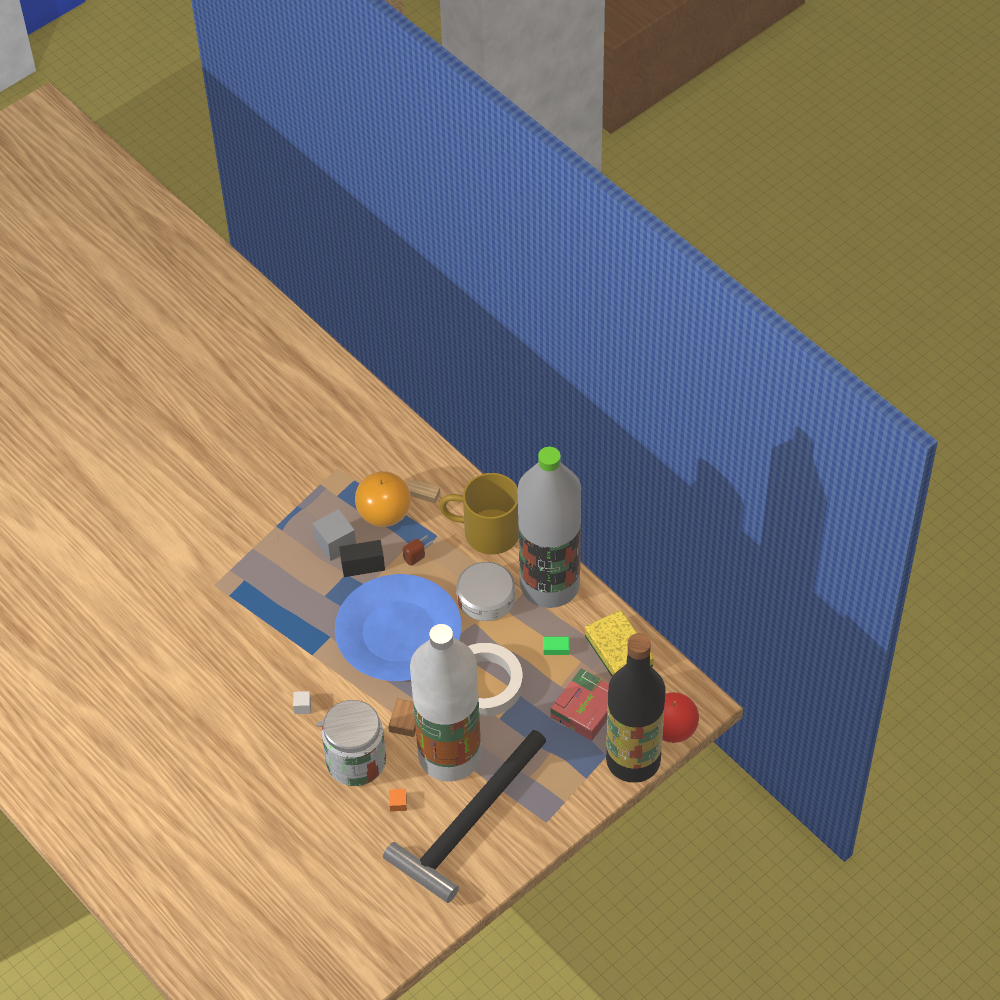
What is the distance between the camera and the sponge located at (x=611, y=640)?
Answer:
3.54 meters
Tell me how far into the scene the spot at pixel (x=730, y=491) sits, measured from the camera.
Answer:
3.85 meters
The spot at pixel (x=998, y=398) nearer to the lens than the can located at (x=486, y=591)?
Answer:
no
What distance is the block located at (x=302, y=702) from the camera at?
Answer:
3.50 meters
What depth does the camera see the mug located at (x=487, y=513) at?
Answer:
3.70 meters
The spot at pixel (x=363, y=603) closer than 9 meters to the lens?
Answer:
yes
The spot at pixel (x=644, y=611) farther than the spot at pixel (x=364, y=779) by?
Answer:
0.94 meters
